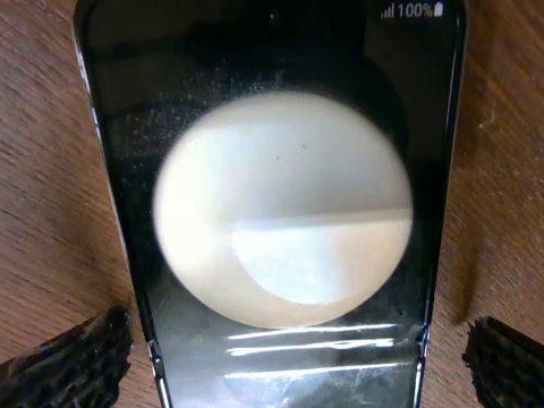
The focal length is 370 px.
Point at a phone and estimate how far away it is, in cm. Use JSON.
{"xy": [177, 56], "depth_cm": 6.9}
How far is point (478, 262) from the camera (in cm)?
9.5
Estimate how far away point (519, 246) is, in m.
0.094
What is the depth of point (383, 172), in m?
0.078
